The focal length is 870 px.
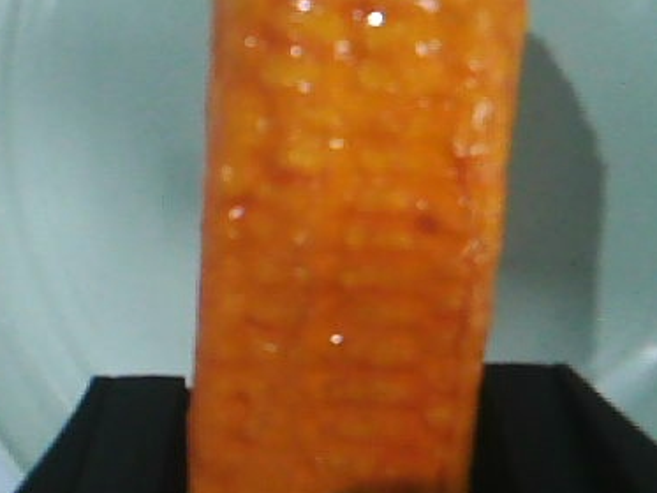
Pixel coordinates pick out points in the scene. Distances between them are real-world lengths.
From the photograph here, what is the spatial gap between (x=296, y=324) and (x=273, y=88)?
0.025 meters

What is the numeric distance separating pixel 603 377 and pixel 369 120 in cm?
9.4

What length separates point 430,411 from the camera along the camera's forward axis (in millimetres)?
94

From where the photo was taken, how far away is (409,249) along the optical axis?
0.295 feet

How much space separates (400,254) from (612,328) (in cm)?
8.3

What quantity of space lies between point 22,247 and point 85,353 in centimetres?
2.7

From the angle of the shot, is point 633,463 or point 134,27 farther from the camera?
point 134,27

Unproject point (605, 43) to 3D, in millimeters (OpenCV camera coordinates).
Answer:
(48, -35, 150)

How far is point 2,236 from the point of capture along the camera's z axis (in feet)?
0.622

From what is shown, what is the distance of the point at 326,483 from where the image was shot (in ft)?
0.307

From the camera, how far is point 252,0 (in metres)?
0.089

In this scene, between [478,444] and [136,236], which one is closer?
[478,444]

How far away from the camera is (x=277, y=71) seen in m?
0.088

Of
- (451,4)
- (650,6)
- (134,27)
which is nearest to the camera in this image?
(451,4)

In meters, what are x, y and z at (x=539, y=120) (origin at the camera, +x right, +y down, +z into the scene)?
(0.038, -0.023, 0.156)

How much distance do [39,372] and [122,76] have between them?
0.067 meters

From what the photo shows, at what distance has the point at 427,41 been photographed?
8.7 cm

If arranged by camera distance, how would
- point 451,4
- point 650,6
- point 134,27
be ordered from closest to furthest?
point 451,4, point 650,6, point 134,27

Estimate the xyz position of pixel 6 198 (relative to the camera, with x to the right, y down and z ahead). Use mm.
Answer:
(-71, -11, 189)

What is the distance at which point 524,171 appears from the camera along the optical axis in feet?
0.521

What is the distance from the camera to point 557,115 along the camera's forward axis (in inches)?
6.10

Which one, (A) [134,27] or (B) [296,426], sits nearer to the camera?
(B) [296,426]

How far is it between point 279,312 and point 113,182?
0.343ft
